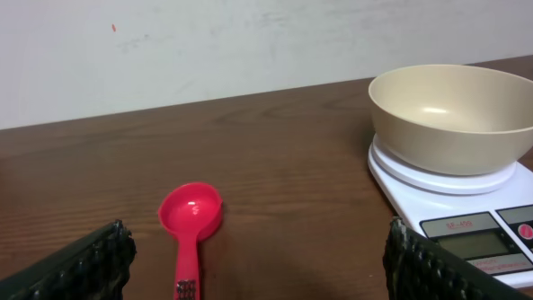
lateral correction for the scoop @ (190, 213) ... left
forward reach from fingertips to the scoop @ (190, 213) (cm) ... 18.1
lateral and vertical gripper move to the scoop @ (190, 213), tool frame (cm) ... left: 7.7 and down: 14.3
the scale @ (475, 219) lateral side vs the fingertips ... right
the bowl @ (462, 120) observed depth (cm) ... 36.0
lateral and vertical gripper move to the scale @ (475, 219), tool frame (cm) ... right: 19.4 and down: 11.0
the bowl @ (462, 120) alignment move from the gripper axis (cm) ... right: 24.9 and down: 6.6
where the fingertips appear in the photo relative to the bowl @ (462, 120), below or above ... below
